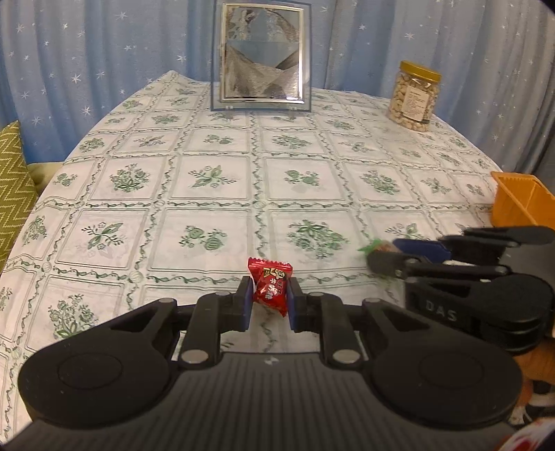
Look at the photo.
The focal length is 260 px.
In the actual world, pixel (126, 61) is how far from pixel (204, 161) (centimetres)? roughly 55.2 centimetres
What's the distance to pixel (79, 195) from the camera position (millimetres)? Roughly 242 millimetres from the viewpoint.
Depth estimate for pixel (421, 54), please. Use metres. Roughly 0.568 metres.
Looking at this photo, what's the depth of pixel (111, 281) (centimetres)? The depth is 17.6 centimetres.
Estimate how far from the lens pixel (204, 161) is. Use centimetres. Approximately 30.0 centimetres.
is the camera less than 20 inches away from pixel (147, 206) yep
